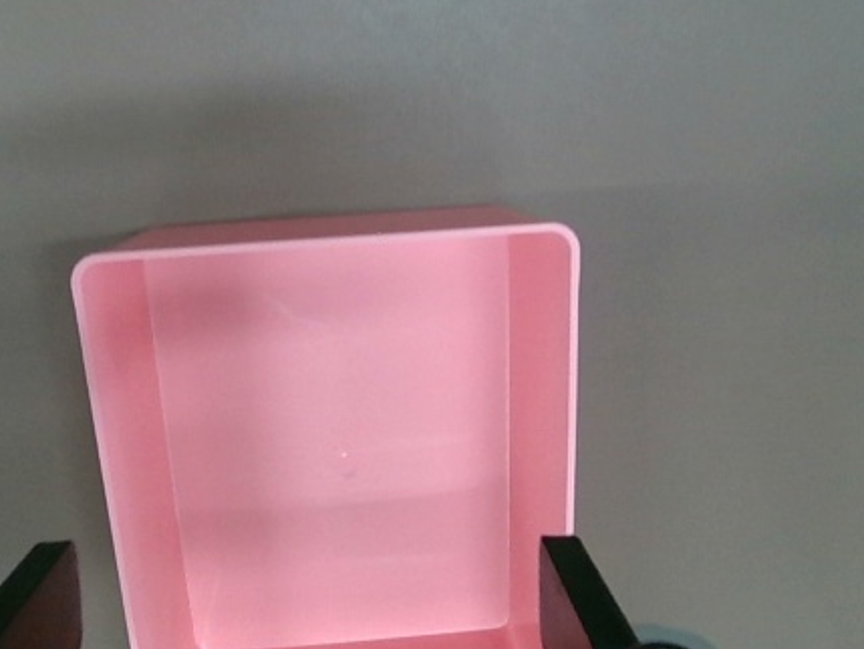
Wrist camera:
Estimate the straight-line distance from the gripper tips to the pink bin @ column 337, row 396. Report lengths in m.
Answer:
0.326 m in a straight line.
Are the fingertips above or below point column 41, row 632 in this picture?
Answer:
In the picture, the fingertips are above point column 41, row 632.
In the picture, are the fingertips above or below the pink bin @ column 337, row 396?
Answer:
In the picture, the fingertips are below the pink bin @ column 337, row 396.
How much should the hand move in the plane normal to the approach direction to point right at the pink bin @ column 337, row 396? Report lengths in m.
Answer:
Move the gripper 0.001 m left and 0.058 m down.
